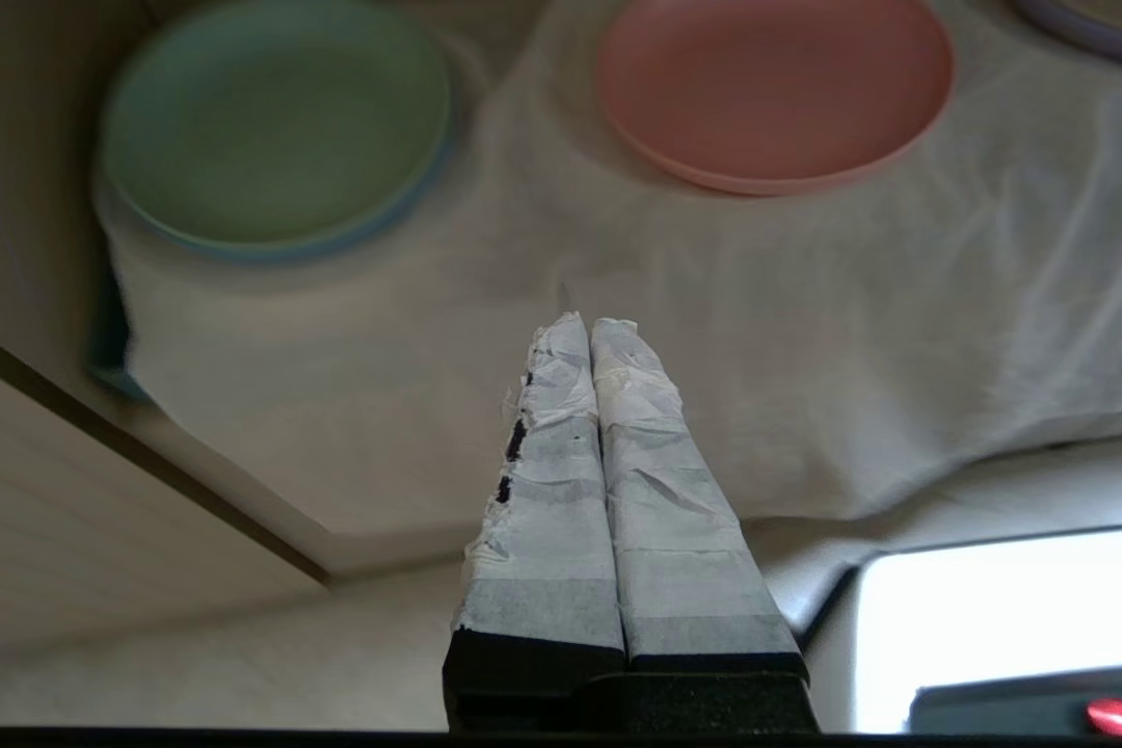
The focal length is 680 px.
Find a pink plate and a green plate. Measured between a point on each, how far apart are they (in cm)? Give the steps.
Pink plate: pixel (768, 95), depth ≈ 39.6 cm
Green plate: pixel (274, 128), depth ≈ 40.8 cm
Difference across the image ≈ 29.7 cm
Depth difference = 40.8 − 39.6 = 1.2 cm
Total distance = √(difference across the image² + depth difference²) = √(29.7² + 1.2²) = 29.7 cm
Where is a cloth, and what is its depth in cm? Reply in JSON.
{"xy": [930, 318], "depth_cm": 40.2}
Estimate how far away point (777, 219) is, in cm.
36.5
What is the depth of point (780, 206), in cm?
36.4
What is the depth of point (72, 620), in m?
0.686
